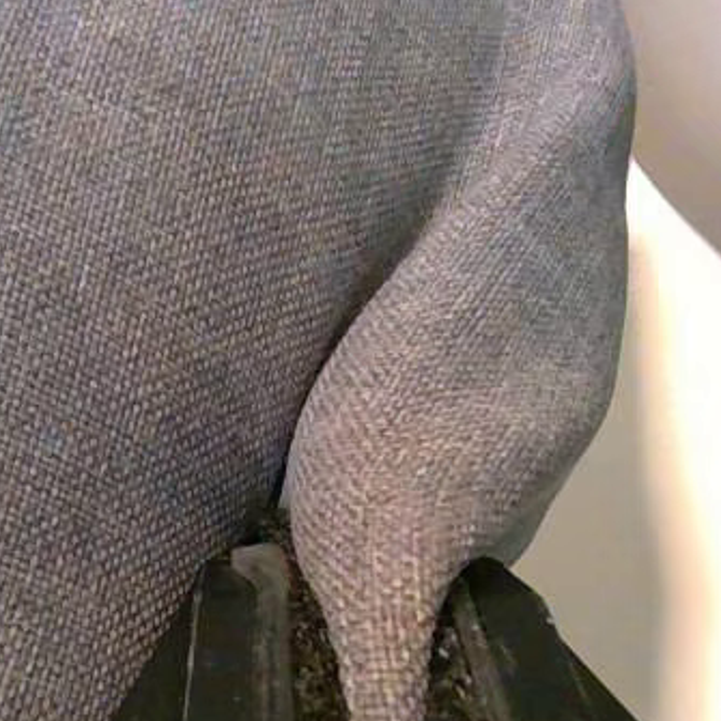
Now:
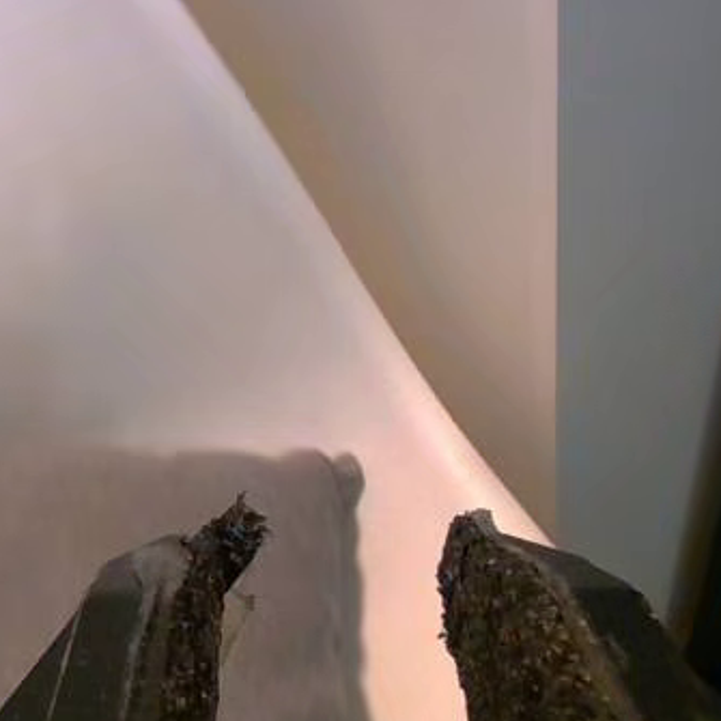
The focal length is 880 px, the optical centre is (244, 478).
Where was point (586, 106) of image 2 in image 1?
out of view
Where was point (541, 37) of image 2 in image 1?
out of view
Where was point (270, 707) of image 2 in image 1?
hidden
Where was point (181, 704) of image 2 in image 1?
on the gripper
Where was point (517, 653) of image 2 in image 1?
on the gripper
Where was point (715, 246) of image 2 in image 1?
out of view
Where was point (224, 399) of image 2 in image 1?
hidden
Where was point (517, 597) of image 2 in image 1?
on the gripper
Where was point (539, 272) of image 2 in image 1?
out of view
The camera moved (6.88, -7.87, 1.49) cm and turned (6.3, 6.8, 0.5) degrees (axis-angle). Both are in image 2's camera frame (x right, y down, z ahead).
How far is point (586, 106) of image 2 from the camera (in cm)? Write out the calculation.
Match in image 1: out of view, so can't triangulate
Estimated depth ≈ 34.0 cm
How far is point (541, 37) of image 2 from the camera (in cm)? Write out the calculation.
Match in image 1: out of view, so can't triangulate
Estimated depth ≈ 31.6 cm
